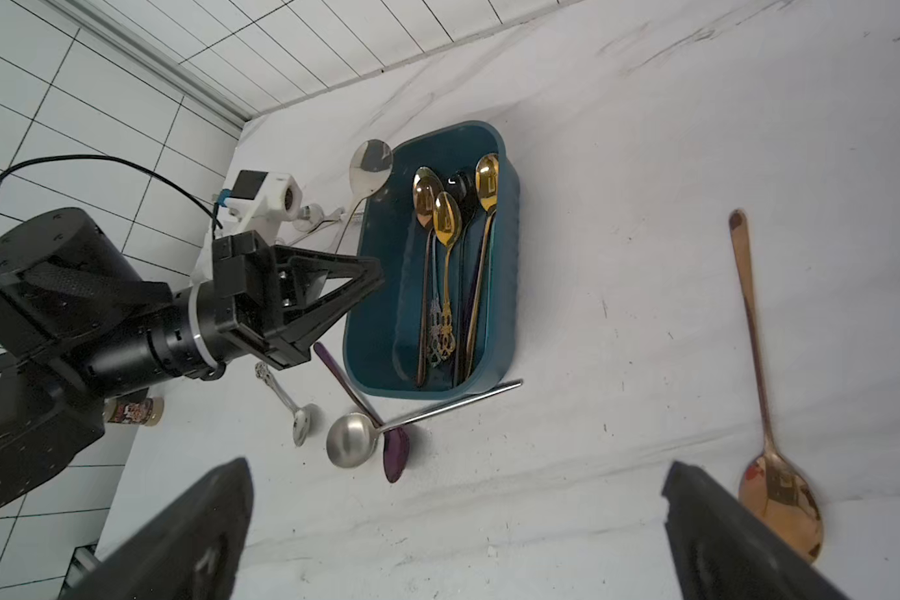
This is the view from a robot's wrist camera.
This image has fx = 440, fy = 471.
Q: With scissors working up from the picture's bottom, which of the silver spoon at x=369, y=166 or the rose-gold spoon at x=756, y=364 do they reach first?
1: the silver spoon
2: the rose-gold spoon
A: 2
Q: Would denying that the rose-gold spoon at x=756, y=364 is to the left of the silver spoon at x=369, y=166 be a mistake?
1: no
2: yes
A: 1
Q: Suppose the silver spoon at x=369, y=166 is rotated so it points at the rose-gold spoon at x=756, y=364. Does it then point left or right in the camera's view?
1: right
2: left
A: 1
